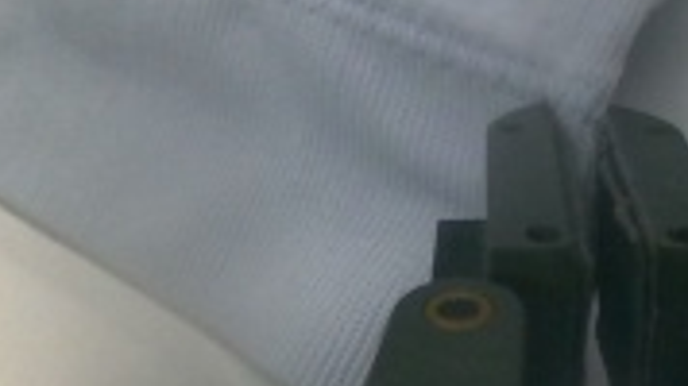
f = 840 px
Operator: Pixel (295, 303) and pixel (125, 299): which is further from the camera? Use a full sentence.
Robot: Looking at pixel (295, 303) and pixel (125, 299), the one further back is pixel (125, 299).
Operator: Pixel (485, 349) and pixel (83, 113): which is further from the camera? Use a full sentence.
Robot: Looking at pixel (485, 349) and pixel (83, 113), the one further back is pixel (83, 113).
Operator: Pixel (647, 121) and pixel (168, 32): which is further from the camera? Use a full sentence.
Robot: Looking at pixel (647, 121) and pixel (168, 32), the one further back is pixel (168, 32).
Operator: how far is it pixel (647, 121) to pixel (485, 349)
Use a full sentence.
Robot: The segment joining pixel (647, 121) and pixel (485, 349) has a length of 45 millimeters.
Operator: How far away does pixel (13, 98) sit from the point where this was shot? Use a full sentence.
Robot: The depth of pixel (13, 98) is 166 millimeters.
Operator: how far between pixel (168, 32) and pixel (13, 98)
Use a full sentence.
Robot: The segment joining pixel (168, 32) and pixel (13, 98) has a length of 41 millimeters.
